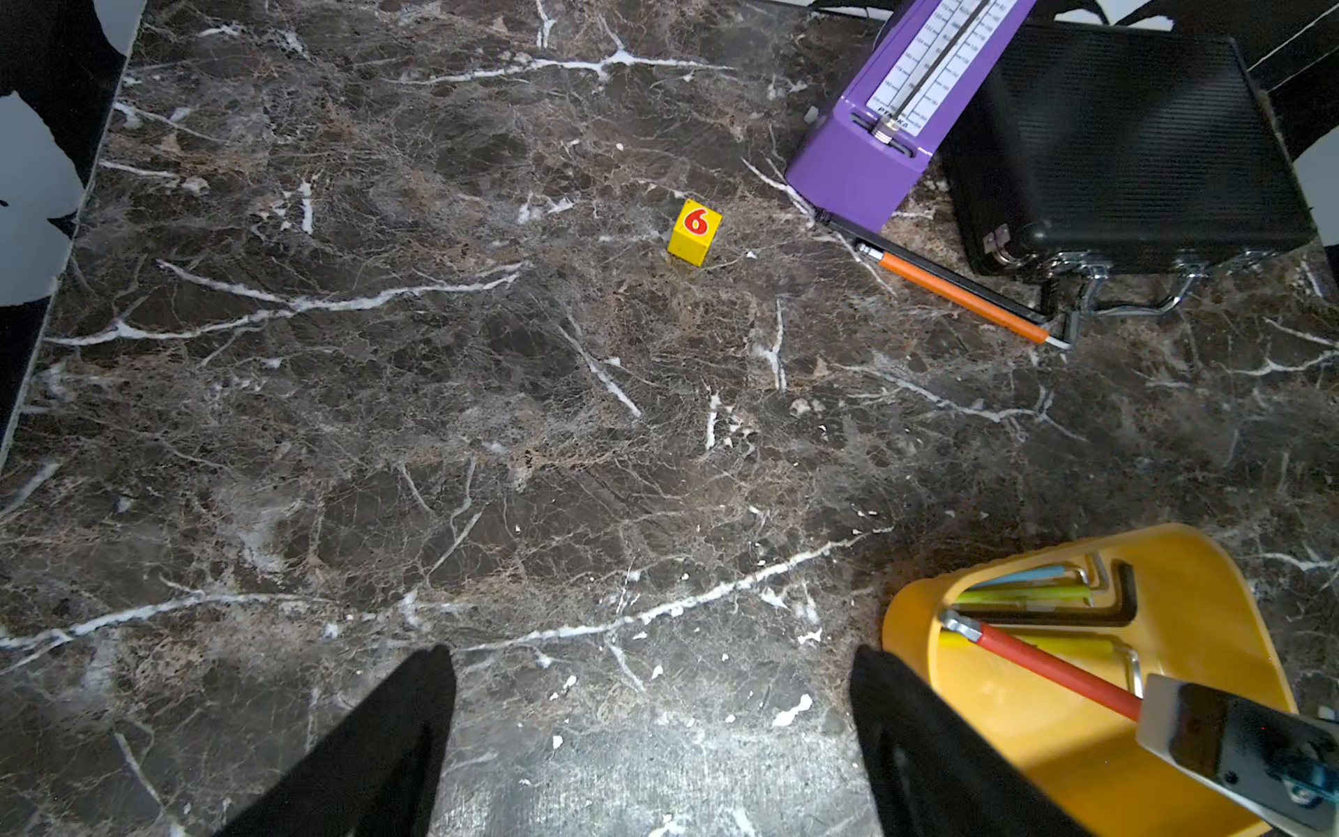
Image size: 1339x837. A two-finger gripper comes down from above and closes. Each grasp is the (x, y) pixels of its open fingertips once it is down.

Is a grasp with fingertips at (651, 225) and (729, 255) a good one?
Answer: Yes

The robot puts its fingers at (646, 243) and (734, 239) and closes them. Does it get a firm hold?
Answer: Yes

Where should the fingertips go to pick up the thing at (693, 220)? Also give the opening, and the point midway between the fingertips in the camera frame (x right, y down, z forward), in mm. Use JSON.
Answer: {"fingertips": [[662, 225], [720, 255]], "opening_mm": 50, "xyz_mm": [24, -122, 368]}

